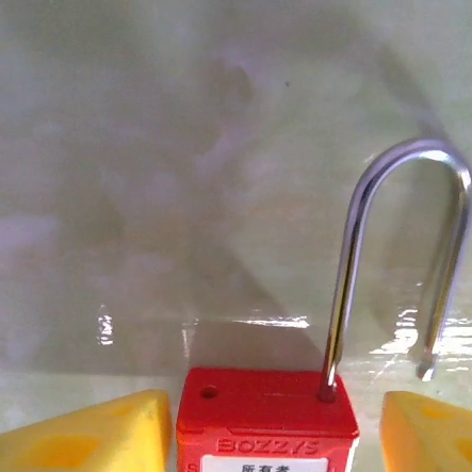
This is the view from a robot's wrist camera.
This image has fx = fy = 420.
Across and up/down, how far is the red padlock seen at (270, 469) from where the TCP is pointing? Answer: Left: 0.1 cm, down: 1.2 cm.
